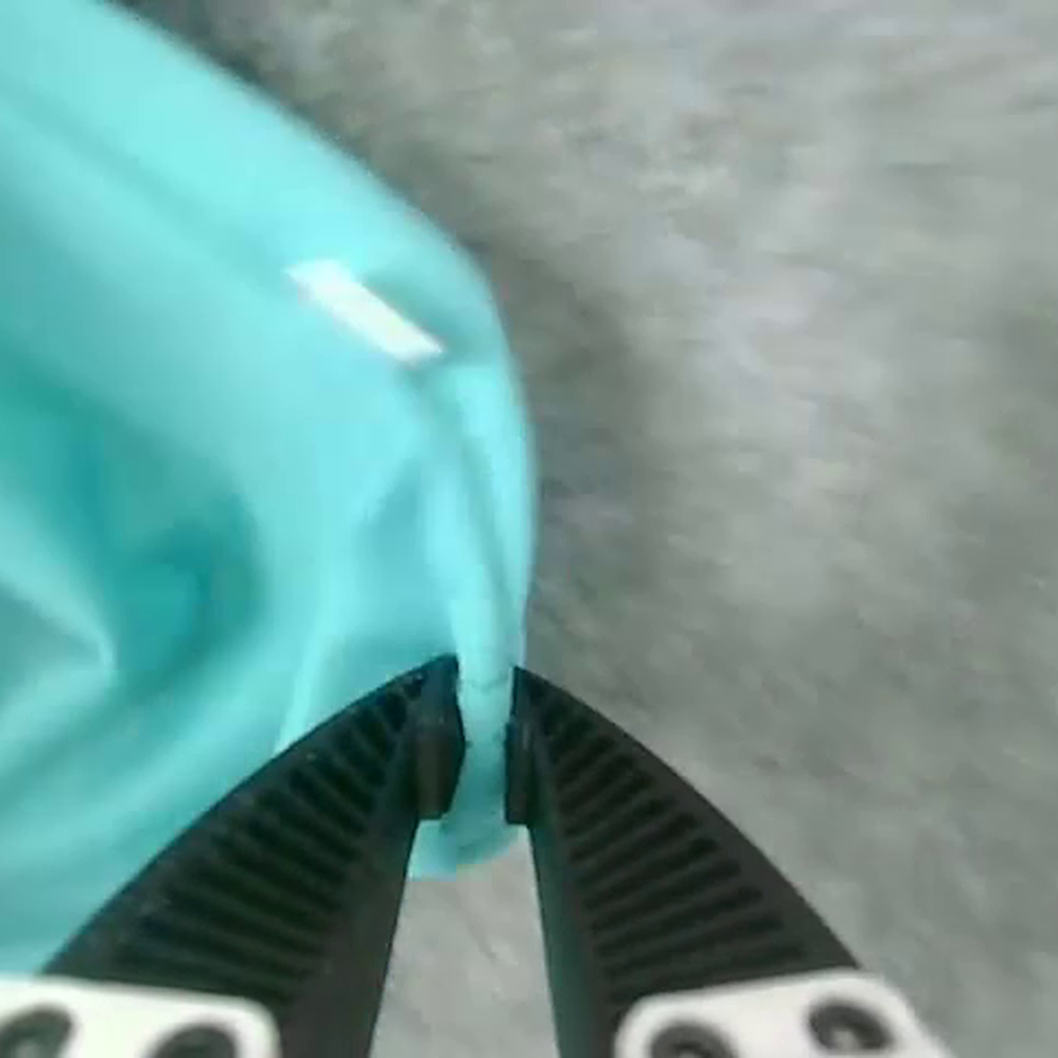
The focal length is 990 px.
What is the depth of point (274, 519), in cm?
14.0
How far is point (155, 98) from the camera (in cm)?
12.2
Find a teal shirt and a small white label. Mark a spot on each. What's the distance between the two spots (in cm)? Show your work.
Teal shirt: at (153, 508), depth ≈ 14.0 cm
Small white label: at (322, 281), depth ≈ 12.6 cm
Difference in the image plane ≈ 3.9 cm
Depth difference = 14.0 − 12.6 = 1.4 cm
Straight-line distance = √(difference in the image plane² + depth difference²) = √(3.9² + 1.4²) = 4.1 cm
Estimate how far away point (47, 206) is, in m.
0.125
